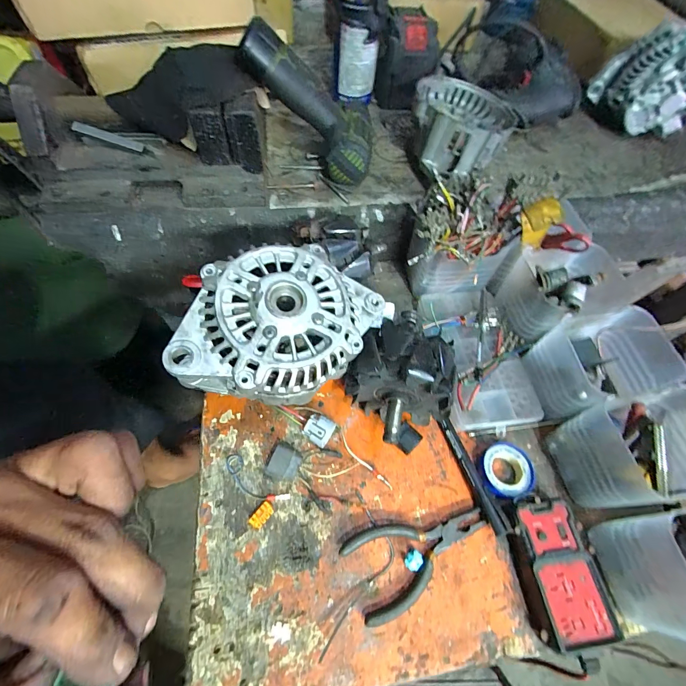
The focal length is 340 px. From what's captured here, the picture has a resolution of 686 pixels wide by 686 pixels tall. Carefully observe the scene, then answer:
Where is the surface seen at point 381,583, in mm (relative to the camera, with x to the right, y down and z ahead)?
(33, 210, 301)

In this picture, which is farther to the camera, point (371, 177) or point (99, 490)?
point (371, 177)

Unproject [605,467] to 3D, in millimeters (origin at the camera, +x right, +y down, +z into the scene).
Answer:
(249, 118, 327)

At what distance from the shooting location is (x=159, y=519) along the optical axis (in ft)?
2.410

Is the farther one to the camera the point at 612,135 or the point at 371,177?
the point at 612,135

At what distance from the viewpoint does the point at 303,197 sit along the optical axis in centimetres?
44.2

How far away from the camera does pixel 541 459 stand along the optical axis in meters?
0.361

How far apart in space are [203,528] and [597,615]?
1.114 feet

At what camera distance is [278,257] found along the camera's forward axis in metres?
0.305

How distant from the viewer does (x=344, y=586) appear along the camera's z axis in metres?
0.297

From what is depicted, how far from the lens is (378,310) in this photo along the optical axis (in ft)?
1.076

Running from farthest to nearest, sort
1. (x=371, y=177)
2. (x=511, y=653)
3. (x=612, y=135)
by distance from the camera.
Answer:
(x=612, y=135)
(x=371, y=177)
(x=511, y=653)

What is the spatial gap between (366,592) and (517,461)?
19.1cm

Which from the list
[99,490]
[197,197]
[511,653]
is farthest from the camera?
[197,197]

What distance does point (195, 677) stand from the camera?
263 mm

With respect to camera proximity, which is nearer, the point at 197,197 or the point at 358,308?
the point at 358,308

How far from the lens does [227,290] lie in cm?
27.8

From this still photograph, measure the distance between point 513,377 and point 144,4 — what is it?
62.1 centimetres

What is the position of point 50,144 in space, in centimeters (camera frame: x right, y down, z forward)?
(-32.0, -21.7, 37.6)

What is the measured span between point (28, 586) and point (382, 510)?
271 millimetres

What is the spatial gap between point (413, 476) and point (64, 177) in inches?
19.99

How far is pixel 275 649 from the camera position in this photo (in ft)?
0.898

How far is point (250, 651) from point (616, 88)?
0.867 meters
